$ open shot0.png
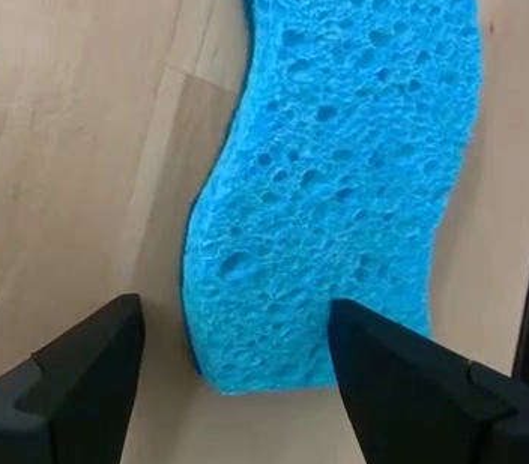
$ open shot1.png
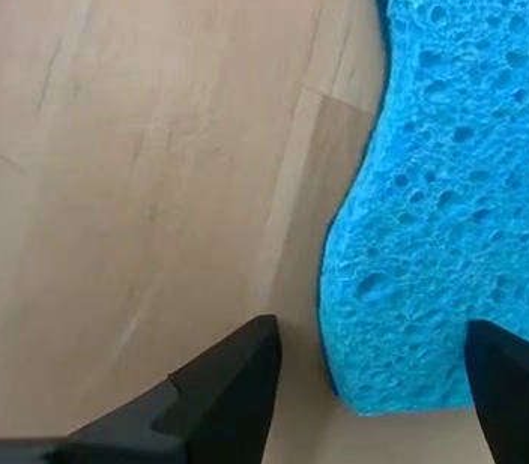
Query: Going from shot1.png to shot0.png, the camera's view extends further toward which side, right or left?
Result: right
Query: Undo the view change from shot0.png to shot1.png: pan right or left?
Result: right
